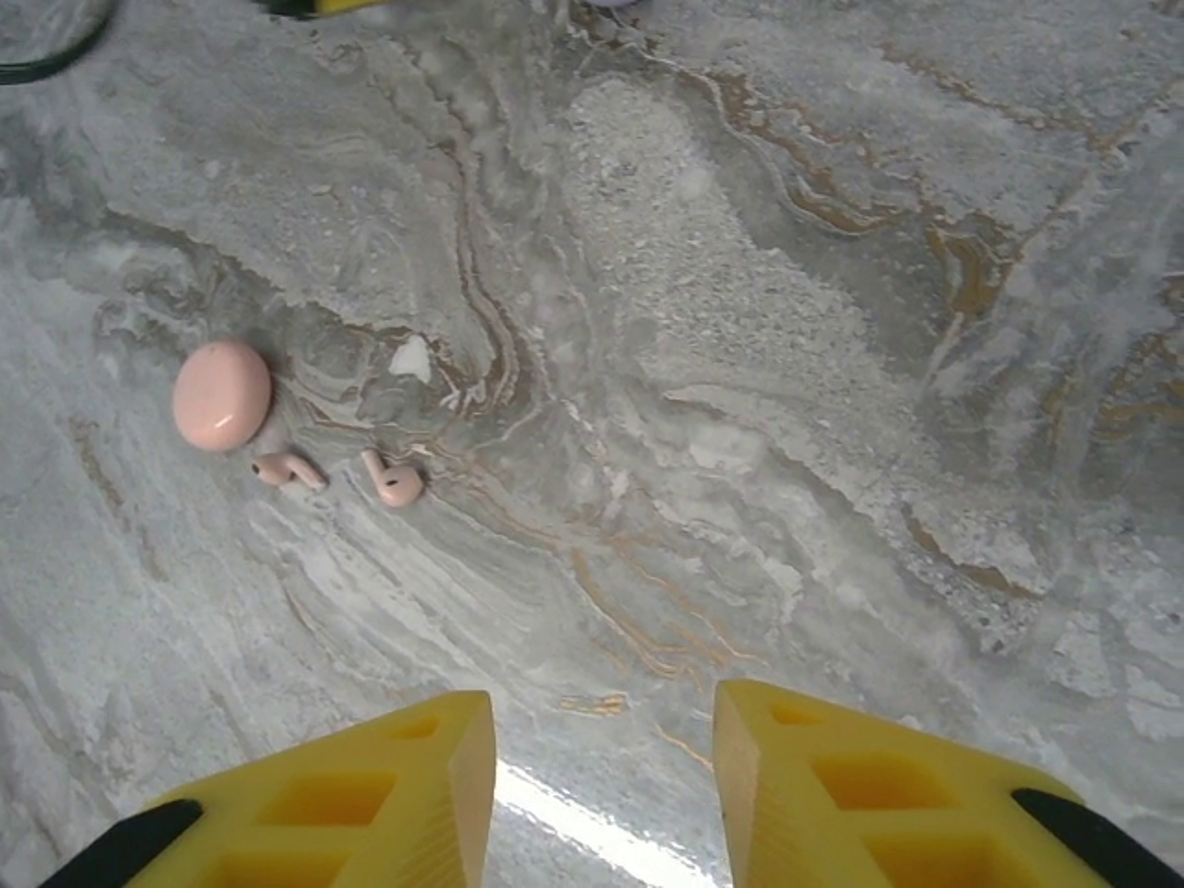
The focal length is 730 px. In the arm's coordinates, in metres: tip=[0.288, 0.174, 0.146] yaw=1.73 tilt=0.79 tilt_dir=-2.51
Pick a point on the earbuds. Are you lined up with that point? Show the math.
Earbuds: at (393, 481)
Where the gripper would land if lowered straight down: (791, 659)
Gap right in the picture ≈ -0.139 m
Gap up in the picture ≈ 0.061 m
Picture right, in the arm's axes = (cos(yaw), sin(yaw)) = (cos(1.73), sin(1.73)) = (-0.159, 0.987)
Picture up, in the arm's axes = (-sin(yaw), cos(yaw)) = (-0.987, -0.159)
Move = gap right × picture right + gap up × picture up = -0.139 × (-0.159, 0.987) + 0.061 × (-0.987, -0.159) = (-0.038, -0.147) m
Target = tip + move = (0.288, 0.174) + (-0.038, -0.147) = (0.250, 0.027) m
Length of the move = √((-0.038)² + (-0.147)²) = 0.152 m
Lined up (within 0.02 m)? 0.152 ≥ 0.02, so no
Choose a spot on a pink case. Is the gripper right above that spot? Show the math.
Pink case: at (222, 394)
Where the gripper would land if lowered straight down: (791, 659)
Gap right in the picture ≈ -0.224 m
Gap up in the picture ≈ 0.103 m
Picture right, in the arm's axes = (cos(yaw), sin(yaw)) = (cos(1.73), sin(1.73)) = (-0.159, 0.987)
Picture up, in the arm's axes = (-sin(yaw), cos(yaw)) = (-0.987, -0.159)
Move = gap right × picture right + gap up × picture up = -0.224 × (-0.159, 0.987) + 0.103 × (-0.987, -0.159) = (-0.066, -0.237) m
Target = tip + move = (0.288, 0.174) + (-0.066, -0.237) = (0.222, -0.063) m
Length of the move = √((-0.066)² + (-0.237)²) = 0.246 m
Lined up (within 0.02 m)? 0.246 ≥ 0.02, so no
